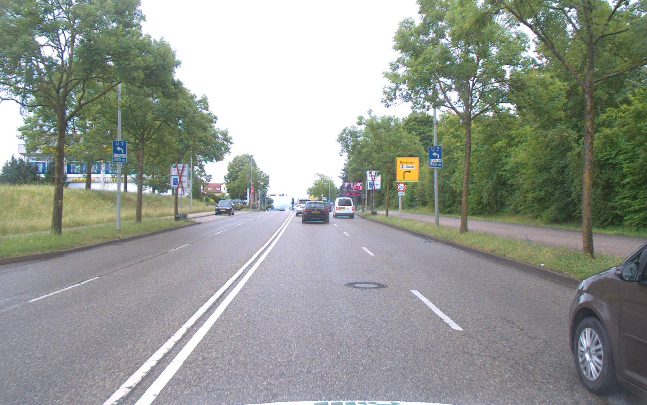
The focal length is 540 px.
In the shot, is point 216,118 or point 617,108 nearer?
point 617,108

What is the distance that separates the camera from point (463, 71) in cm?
1946

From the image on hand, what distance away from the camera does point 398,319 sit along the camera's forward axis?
7.08 m

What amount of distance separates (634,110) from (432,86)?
27.2ft

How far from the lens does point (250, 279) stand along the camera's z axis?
33.9 ft

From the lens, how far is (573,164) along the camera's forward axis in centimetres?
2436

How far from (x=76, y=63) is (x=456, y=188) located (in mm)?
34421

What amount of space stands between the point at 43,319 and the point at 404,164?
29460mm

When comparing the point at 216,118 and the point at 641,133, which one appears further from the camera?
the point at 216,118

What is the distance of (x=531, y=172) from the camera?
1285 inches

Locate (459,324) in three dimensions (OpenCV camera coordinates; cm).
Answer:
(164, 150, 684)

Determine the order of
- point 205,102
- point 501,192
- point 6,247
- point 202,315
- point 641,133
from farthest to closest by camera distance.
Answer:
point 501,192, point 205,102, point 641,133, point 6,247, point 202,315

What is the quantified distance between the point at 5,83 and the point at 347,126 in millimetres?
32612

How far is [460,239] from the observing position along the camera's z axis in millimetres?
19510

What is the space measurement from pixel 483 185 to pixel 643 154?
1998cm

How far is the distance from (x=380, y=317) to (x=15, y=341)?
14.3ft

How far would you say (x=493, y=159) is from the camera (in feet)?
138

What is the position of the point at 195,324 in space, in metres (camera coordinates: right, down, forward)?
(-1.64, 1.47, 6.68)

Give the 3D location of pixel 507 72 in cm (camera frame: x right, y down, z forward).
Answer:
(680, -459, 2074)

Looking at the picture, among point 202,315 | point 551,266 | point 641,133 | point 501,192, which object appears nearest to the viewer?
point 202,315

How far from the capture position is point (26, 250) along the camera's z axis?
16.0 metres

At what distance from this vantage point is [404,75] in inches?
870
